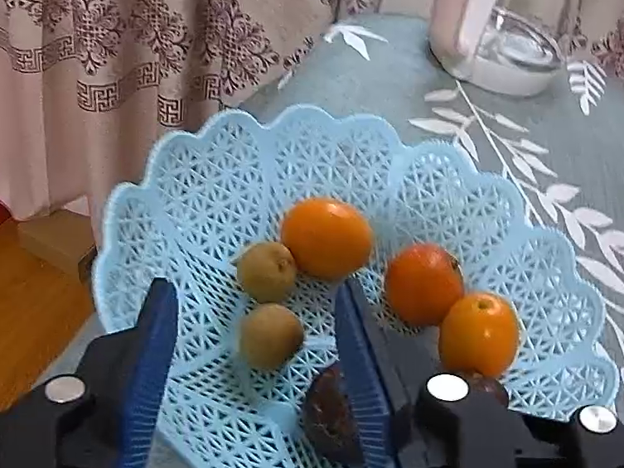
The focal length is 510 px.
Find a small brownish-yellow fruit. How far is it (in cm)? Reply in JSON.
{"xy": [268, 331], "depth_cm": 18.6}
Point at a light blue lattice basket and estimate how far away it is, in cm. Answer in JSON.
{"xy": [217, 189], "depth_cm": 23.8}
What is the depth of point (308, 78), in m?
0.40
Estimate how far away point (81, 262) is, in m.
1.09
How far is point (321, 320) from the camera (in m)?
0.22
